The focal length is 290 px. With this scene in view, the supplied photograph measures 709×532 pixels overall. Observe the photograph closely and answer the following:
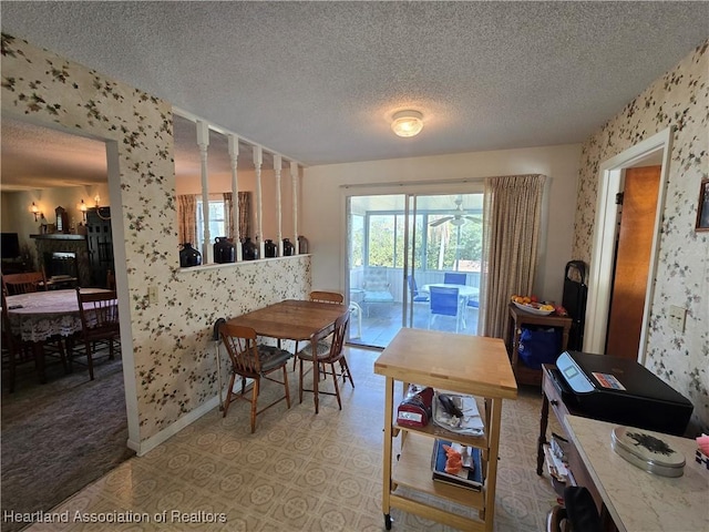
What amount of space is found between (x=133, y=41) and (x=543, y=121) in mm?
2800

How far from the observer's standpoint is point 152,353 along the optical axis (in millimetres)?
2064

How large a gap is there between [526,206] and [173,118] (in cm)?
340

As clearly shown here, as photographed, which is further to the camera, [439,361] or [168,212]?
[168,212]

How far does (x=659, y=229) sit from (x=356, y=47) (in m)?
1.95

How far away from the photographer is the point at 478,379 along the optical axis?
1.32 m

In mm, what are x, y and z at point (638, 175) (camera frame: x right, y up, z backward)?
(2228, 708, -2287)

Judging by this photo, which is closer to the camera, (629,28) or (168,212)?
(629,28)

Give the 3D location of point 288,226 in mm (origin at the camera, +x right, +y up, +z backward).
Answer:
(-957, 571, -4234)

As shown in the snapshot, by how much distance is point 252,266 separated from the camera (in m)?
2.97

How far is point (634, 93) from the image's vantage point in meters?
1.92

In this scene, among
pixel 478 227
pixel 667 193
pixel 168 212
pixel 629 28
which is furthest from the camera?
pixel 478 227

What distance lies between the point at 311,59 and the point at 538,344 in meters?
2.92

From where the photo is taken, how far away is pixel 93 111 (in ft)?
5.58

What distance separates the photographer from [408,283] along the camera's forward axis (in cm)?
377

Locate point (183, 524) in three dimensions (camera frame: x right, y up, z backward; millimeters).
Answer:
(-905, -1368, -1543)

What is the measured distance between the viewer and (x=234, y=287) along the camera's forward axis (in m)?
2.76

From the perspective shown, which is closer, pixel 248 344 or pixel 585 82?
pixel 585 82

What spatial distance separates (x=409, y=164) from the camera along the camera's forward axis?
140 inches

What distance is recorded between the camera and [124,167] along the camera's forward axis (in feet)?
6.09

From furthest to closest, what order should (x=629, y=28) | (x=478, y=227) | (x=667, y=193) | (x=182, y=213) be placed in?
1. (x=182, y=213)
2. (x=478, y=227)
3. (x=667, y=193)
4. (x=629, y=28)

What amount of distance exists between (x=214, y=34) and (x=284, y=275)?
245 cm

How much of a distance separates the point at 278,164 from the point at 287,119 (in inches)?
46.3
